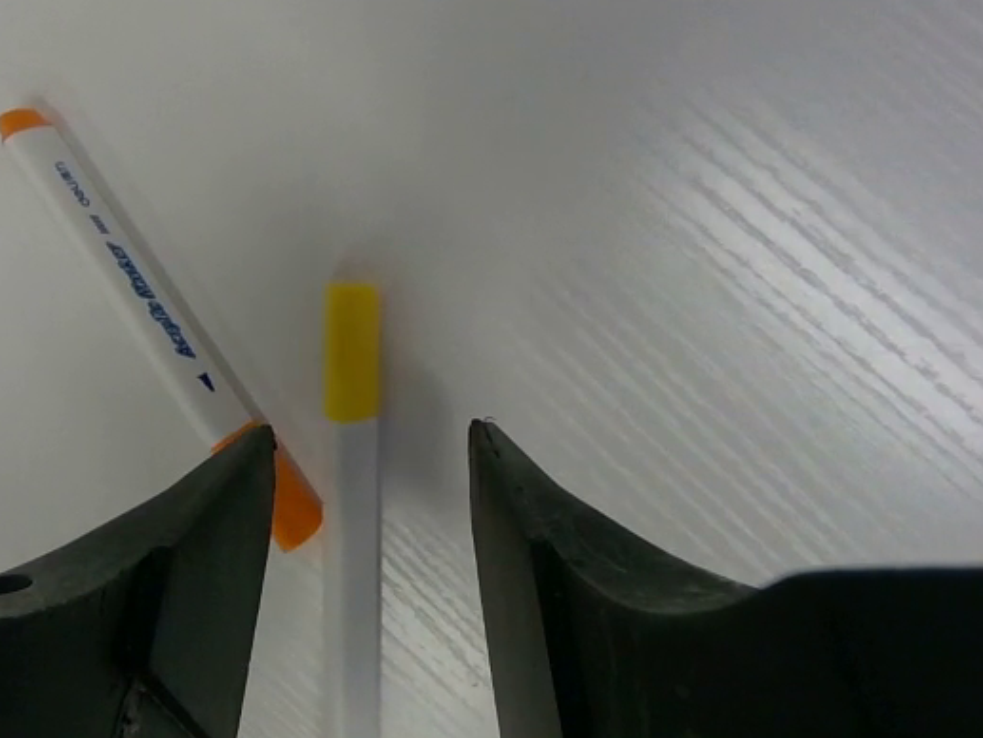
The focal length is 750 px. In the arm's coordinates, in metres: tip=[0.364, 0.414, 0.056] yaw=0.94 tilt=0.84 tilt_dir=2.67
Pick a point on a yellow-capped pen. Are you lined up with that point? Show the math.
Yellow-capped pen: at (352, 303)
Where the gripper would land, going straight down: (397, 417)
Gap right in the image ≈ -0.009 m
Gap up in the image ≈ 0.027 m
Image right, in the arm's axes = (cos(yaw), sin(yaw)) = (cos(0.94), sin(0.94)) = (0.590, 0.808)
Image up, in the arm's axes = (-sin(yaw), cos(yaw)) = (-0.808, 0.590)
Move = gap right * image right + gap up * image up = -0.009 * (0.590, 0.808) + 0.027 * (-0.808, 0.590) = (-0.027, 0.009) m
Target = tip + move = (0.364, 0.414) + (-0.027, 0.009) = (0.337, 0.423) m
Length of the move = sqrt((-0.027)^2 + 0.009^2) = 0.028 m
Lined up (within 0.02 m)? 0.028 >= 0.02, so no
